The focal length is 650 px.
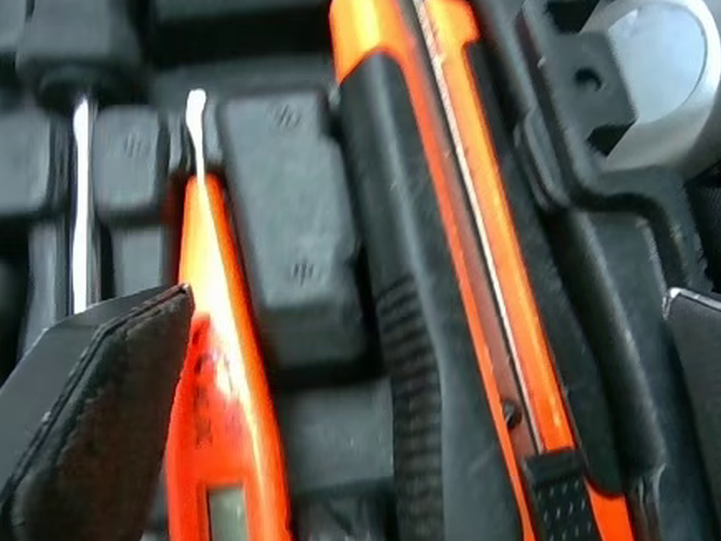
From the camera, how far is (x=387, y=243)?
111 mm

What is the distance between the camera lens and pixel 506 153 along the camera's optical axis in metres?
0.127

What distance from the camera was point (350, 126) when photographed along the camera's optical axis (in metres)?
0.122

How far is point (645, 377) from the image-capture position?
0.108m

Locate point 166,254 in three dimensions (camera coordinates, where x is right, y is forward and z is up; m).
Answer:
(-0.035, 0.120, 0.003)

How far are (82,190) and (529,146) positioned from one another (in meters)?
0.086

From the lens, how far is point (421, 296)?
4.13 inches

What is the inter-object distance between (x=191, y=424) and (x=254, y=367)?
0.014 metres

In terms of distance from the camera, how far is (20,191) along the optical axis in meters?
0.122

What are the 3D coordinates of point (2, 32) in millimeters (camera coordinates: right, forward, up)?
(-74, 139, 49)

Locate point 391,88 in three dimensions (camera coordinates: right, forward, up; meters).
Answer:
(0.006, 0.118, 0.033)

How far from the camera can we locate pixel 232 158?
12.5 cm

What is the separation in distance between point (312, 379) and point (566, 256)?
5.3cm

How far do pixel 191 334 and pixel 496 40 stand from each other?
0.279 feet

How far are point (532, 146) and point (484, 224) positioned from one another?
23 mm

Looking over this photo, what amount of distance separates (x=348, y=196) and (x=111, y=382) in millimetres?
61

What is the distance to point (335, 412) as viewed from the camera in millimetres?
113

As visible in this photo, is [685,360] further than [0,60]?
No

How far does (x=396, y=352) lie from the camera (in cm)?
10.8
